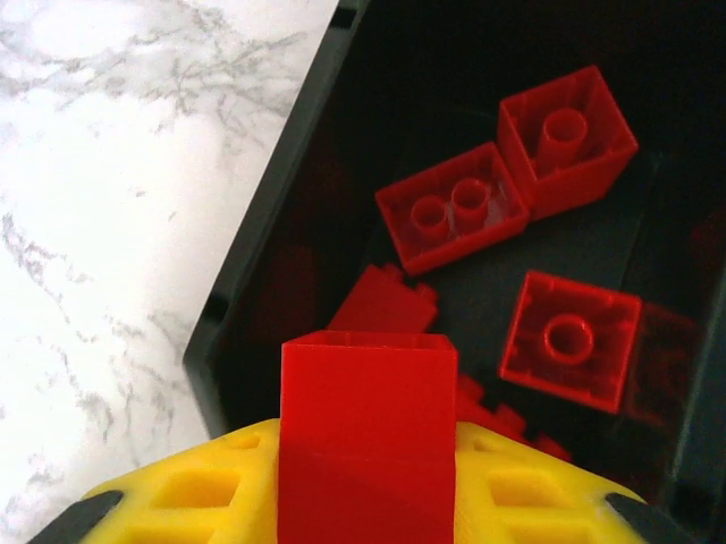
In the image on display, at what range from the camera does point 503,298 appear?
0.566ft

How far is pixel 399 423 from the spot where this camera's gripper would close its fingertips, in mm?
24

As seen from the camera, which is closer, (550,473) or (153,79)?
(550,473)

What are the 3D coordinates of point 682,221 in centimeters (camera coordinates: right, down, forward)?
(9.2, -1.6, 12.7)

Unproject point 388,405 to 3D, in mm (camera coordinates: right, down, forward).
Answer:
(4, 21, 73)

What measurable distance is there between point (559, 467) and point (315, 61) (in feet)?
0.381

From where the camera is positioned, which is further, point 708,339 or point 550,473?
point 708,339

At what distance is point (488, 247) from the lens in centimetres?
17.8

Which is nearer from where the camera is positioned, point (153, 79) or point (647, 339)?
point (647, 339)

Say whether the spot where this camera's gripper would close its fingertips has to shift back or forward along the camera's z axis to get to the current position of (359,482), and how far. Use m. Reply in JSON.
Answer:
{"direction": "back", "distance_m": 0.020}

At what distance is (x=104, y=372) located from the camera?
8.49 inches

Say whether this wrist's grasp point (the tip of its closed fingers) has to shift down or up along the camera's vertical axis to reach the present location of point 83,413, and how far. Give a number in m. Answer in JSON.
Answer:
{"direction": "down", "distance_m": 0.030}

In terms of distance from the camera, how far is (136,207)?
232 millimetres

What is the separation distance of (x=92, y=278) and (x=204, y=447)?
191mm

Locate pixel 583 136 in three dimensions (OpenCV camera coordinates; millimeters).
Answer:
(70, -44, 140)

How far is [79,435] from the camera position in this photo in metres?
0.212

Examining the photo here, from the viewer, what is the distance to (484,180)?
0.556 feet

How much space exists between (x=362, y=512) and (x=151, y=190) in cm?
21.1

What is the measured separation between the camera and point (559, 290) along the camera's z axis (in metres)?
0.130

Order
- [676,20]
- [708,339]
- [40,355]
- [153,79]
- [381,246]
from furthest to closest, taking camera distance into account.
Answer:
1. [153,79]
2. [40,355]
3. [381,246]
4. [676,20]
5. [708,339]

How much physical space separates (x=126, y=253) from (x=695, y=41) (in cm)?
24.3

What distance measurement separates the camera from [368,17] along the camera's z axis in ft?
0.419

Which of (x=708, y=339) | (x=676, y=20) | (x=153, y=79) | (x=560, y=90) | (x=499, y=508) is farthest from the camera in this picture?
(x=153, y=79)

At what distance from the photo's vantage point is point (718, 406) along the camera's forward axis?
86mm

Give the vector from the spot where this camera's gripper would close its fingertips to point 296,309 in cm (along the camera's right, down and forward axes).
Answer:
(-2.2, -2.5, 5.5)

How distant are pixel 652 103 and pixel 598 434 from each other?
0.109 meters
